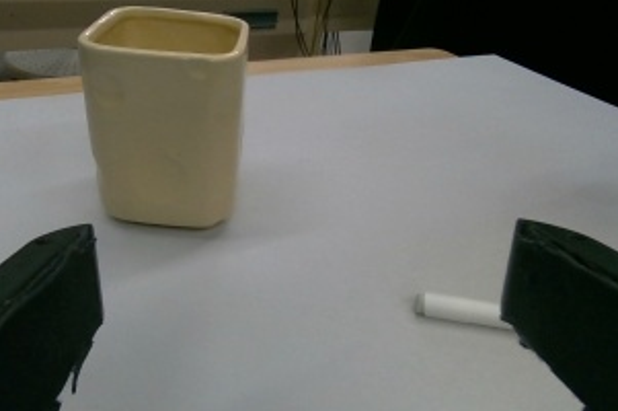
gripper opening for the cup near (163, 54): 8.0 centimeters
